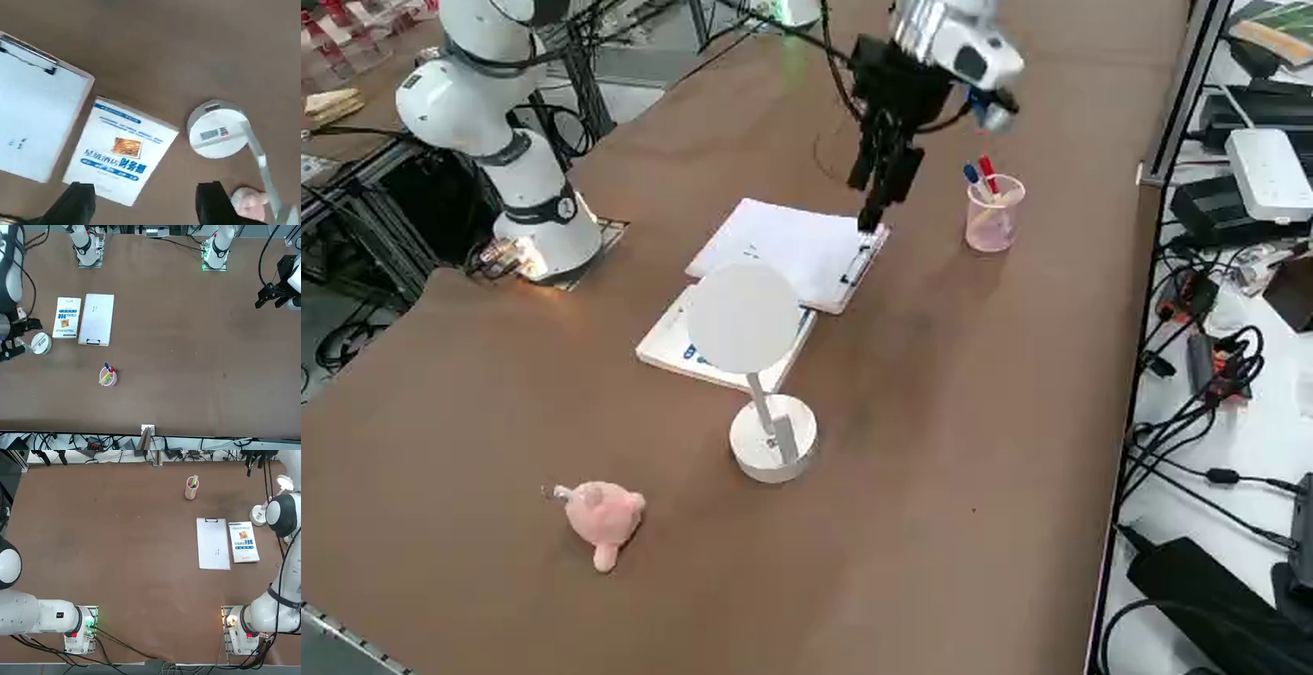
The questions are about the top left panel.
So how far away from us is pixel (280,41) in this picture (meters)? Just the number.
0.388
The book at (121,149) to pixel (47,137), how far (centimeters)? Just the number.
15.1
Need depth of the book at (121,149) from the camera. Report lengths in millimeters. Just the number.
495
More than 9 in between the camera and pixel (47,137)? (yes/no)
yes
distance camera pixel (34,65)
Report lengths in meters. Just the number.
0.409
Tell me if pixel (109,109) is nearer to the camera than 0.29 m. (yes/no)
no
